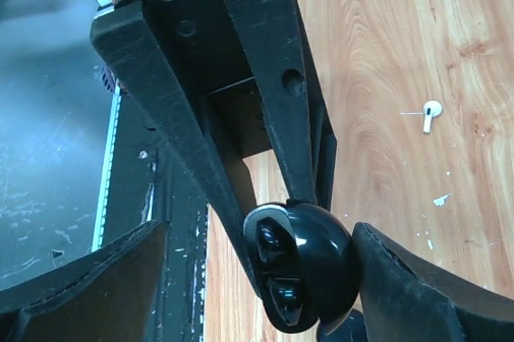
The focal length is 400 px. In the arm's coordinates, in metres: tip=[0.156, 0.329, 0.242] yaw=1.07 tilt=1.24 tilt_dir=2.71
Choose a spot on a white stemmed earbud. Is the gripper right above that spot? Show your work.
White stemmed earbud: pixel (432, 107)
Going straight down, the gripper lands at: (256, 232)
Offset right in the image ~ 0.121 m
Offset up in the image ~ 0.170 m
Image right, in the arm's axes = (cos(yaw), sin(yaw)) = (cos(1.07), sin(1.07)) = (0.480, 0.877)
Image up, in the arm's axes = (-sin(yaw), cos(yaw)) = (-0.877, 0.480)
Move = offset right * image right + offset up * image up = 0.121 * (0.480, 0.877) + 0.170 * (-0.877, 0.480) = (-0.091, 0.188) m
Goal = tip + move = (0.156, 0.329) + (-0.091, 0.188) = (0.065, 0.517) m
Length of the move = sqrt((-0.091)**2 + 0.188**2) = 0.209 m
Lined up (within 0.02 m)? 0.209 >= 0.02, so no
